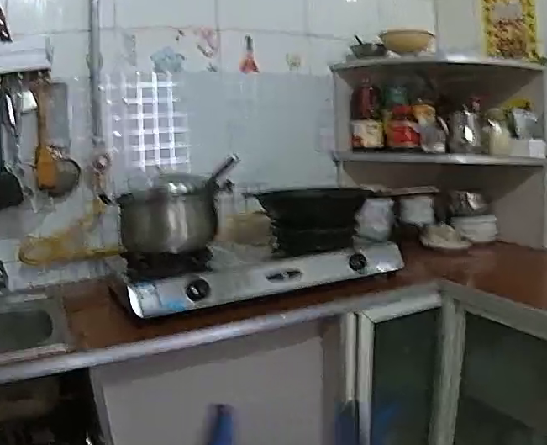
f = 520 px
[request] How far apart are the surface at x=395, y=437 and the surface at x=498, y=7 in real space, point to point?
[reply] 156 cm.
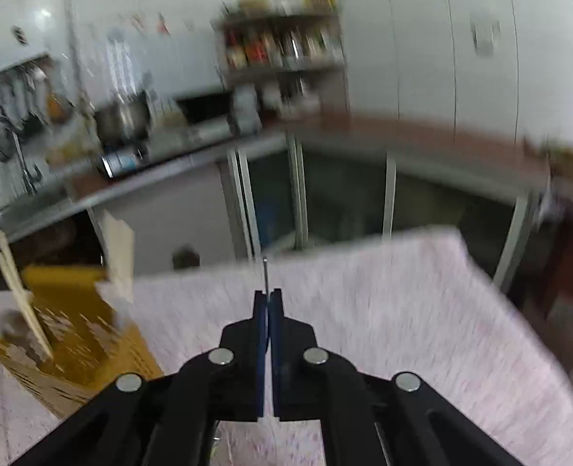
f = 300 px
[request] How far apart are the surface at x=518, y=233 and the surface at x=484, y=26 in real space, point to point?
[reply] 96 cm.
